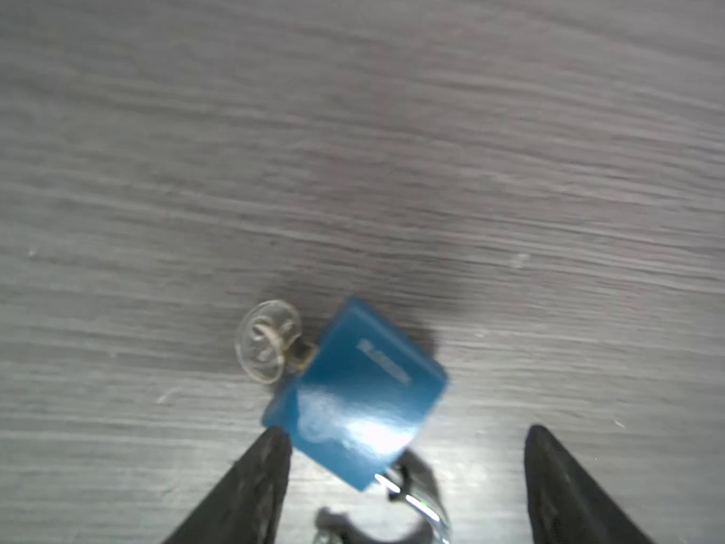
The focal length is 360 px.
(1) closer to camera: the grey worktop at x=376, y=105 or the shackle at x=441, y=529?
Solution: the grey worktop
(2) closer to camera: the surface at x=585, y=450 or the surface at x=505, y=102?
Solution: the surface at x=505, y=102
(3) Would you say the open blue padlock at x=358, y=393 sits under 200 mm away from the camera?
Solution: yes
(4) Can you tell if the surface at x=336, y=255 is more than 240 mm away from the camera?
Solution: no
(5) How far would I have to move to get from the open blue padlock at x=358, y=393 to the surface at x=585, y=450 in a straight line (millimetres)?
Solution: 98 mm
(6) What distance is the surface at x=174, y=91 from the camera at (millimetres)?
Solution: 106 mm
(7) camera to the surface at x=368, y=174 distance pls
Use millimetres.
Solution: 113 mm
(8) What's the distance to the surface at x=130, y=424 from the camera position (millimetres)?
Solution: 124 mm
